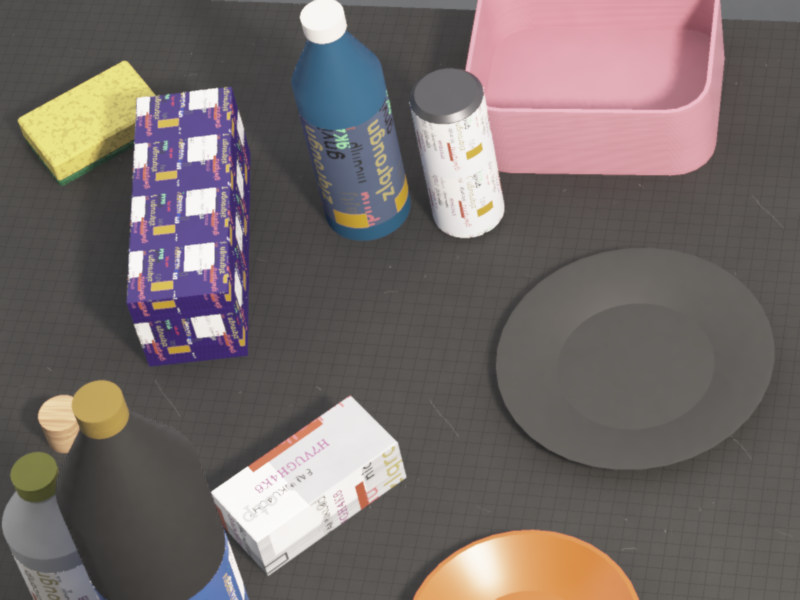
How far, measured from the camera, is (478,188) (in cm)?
194.3

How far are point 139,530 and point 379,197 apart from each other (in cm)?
46.7

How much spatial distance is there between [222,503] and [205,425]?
0.110m

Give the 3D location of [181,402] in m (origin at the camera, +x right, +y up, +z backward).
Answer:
(-0.157, -0.073, -1.930)

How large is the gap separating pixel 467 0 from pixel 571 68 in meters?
1.277

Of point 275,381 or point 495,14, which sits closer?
point 275,381

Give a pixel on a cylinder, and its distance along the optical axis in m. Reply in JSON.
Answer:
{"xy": [59, 423], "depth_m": 1.900}

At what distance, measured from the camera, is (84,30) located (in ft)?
7.163

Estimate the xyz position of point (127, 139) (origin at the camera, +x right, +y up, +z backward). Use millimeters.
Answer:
(-211, 124, -2084)

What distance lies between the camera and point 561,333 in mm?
1911

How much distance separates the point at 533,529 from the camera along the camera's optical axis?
181.9 cm

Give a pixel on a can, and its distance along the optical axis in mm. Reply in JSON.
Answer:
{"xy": [457, 152], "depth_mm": 1908}

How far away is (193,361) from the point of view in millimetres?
1951

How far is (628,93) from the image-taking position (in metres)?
2.049

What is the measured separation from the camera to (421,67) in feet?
6.897

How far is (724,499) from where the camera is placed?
1811 millimetres

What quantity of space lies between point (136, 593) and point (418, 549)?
0.868 ft

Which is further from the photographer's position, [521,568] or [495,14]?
[495,14]

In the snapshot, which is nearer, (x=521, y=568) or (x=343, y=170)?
(x=521, y=568)
